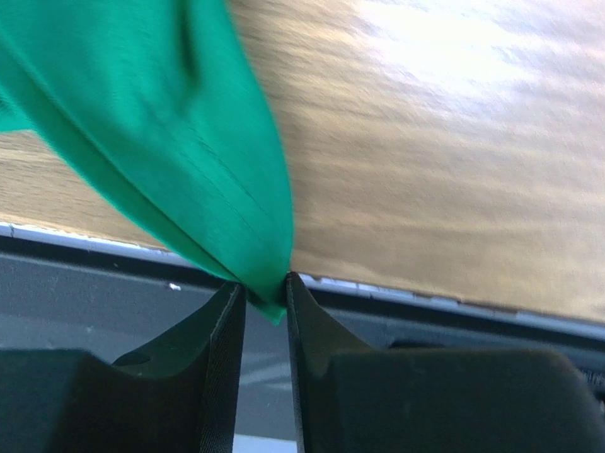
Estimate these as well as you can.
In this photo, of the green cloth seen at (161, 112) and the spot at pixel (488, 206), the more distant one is the spot at pixel (488, 206).
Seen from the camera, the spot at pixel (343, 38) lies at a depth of 4.0 in.
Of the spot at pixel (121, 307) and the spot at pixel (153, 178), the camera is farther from the spot at pixel (121, 307).
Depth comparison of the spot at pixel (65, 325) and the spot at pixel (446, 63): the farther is the spot at pixel (65, 325).
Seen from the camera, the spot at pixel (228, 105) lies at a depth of 4.4 in.
